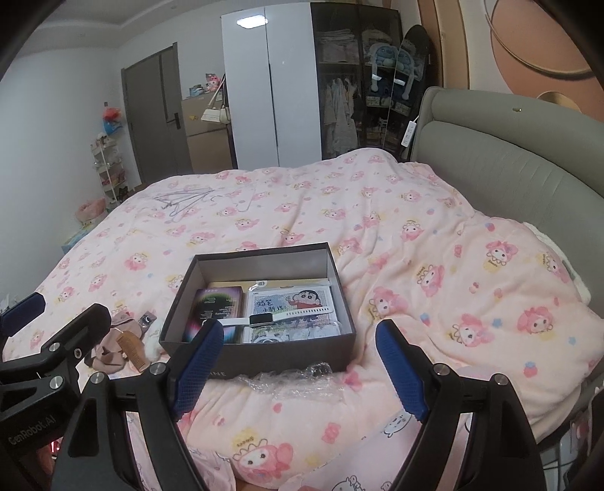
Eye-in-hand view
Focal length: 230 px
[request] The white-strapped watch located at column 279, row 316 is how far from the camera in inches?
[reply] 16.2 inches
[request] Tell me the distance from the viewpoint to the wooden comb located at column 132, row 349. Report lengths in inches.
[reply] 14.2 inches
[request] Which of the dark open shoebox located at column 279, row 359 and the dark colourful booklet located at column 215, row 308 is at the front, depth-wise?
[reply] the dark open shoebox
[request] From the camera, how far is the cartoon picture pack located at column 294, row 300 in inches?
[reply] 17.3 inches
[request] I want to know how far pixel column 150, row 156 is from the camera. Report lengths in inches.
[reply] 82.1 inches
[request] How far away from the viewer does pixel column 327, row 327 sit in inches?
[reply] 15.2 inches
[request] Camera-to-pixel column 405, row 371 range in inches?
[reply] 3.0 inches
